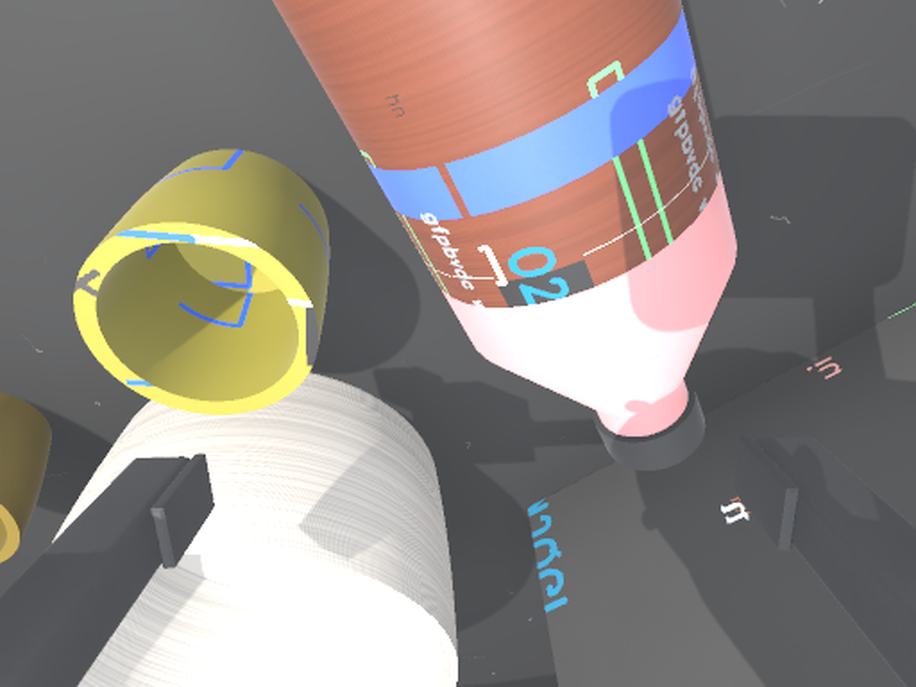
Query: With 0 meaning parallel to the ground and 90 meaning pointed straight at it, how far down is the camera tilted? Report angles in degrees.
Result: about 53 degrees
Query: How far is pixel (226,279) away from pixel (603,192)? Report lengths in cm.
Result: about 12.5 cm
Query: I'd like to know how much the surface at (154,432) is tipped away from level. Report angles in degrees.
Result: about 85 degrees
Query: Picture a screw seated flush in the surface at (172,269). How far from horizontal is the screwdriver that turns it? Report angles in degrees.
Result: about 6 degrees
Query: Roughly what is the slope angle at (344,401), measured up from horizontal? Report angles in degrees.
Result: about 84 degrees
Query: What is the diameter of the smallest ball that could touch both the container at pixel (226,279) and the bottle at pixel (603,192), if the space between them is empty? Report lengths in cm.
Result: about 2.4 cm
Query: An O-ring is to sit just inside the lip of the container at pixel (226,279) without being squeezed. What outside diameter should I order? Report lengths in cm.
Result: about 4.4 cm
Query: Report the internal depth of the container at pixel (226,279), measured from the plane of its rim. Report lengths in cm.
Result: about 4.6 cm
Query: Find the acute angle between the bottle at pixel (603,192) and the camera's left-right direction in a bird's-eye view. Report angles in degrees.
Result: about 65 degrees
